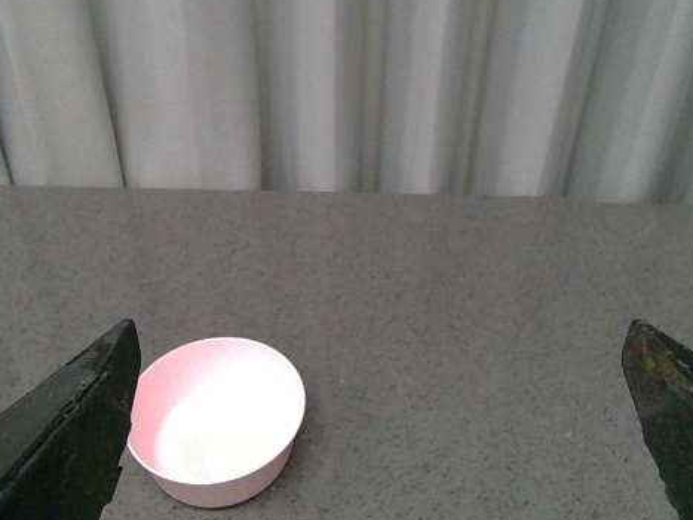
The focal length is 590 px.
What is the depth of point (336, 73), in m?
0.660
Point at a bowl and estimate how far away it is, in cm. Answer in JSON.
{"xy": [217, 419], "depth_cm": 43.7}
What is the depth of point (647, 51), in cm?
65.2
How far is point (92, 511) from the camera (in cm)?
8.4
